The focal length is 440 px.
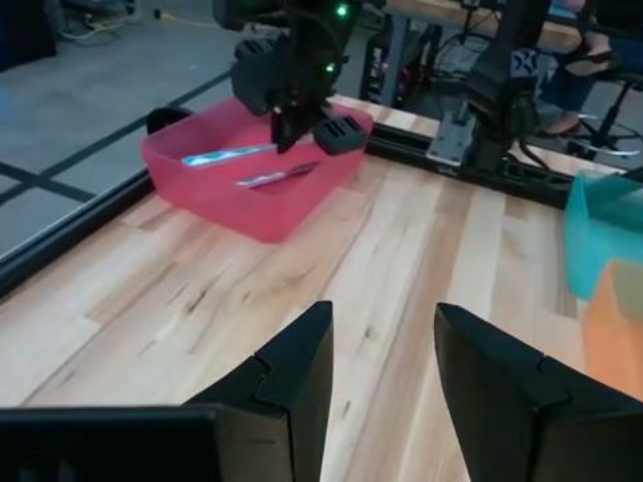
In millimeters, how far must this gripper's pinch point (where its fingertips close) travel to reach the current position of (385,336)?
288

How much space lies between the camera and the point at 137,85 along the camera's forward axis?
272.2cm

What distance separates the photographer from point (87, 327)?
1.205 feet

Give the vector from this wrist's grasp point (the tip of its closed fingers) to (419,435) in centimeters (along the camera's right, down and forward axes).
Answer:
(5.7, 12.5, 20.8)

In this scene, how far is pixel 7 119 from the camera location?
7.421ft

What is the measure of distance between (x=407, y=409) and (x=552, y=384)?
0.29 metres

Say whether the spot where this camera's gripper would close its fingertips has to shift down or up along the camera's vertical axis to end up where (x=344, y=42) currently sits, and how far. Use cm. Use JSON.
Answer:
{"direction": "up", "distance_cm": 21.2}

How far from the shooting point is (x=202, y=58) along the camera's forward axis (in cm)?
317.5

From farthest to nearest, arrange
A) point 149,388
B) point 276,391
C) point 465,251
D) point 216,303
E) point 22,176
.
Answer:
point 22,176 > point 465,251 > point 216,303 > point 149,388 > point 276,391

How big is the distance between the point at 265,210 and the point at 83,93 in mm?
2637

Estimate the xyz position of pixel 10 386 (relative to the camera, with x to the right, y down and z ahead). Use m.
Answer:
(-0.225, 0.105, 0.323)

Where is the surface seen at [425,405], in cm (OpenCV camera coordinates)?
(8.2, 12.9, 33.6)

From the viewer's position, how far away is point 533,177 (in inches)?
23.59

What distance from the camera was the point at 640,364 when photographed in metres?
0.38

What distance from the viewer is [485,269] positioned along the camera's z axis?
1.534 ft

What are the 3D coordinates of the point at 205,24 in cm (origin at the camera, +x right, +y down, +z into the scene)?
(-99.2, -186.0, 378.3)

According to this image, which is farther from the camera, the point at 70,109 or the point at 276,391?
the point at 70,109

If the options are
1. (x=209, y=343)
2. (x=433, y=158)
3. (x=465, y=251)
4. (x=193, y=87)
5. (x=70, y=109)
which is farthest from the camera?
(x=193, y=87)

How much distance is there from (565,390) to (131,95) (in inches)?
114.97

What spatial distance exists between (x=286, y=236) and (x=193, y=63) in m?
3.01

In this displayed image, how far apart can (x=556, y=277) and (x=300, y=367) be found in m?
0.48

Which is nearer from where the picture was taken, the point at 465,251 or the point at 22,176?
the point at 465,251

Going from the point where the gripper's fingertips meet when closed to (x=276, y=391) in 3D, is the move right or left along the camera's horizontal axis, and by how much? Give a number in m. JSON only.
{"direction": "left", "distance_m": 0.022}

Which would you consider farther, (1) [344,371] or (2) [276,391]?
(1) [344,371]

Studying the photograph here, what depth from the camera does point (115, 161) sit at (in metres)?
2.06

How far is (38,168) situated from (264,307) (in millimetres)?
2003

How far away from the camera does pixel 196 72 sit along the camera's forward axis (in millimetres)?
2965
